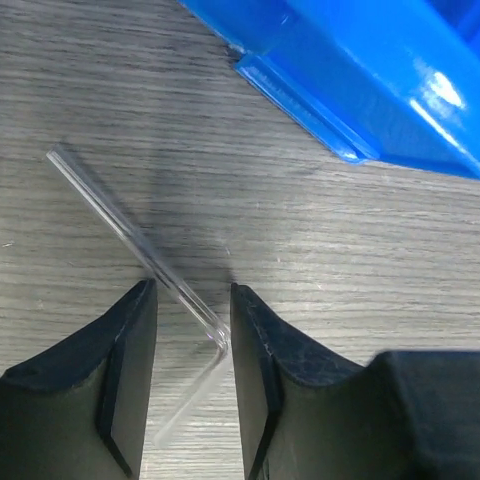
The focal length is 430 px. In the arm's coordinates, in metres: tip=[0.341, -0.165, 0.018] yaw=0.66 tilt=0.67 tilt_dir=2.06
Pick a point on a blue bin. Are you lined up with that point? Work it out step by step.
Blue bin: at (459, 87)
Spot straight below the gripper: (188, 290)
Gap right in the picture ≈ 0.028 m
Gap up in the picture ≈ 0.058 m
Picture right, in the arm's axes = (cos(yaw), sin(yaw)) = (cos(0.66), sin(0.66)) = (0.790, 0.613)
Picture up, in the arm's axes = (-sin(yaw), cos(yaw)) = (-0.613, 0.790)
Move = gap right × picture right + gap up × picture up = 0.028 × (0.790, 0.613) + 0.058 × (-0.613, 0.790) = (-0.013, 0.063) m
Target = tip + move = (0.341, -0.165) + (-0.013, 0.063) = (0.328, -0.102) m
Distance to move = √((-0.013)² + 0.063²) = 0.064 m
Lined up (within 0.02 m)? 0.064 ≥ 0.02, so no
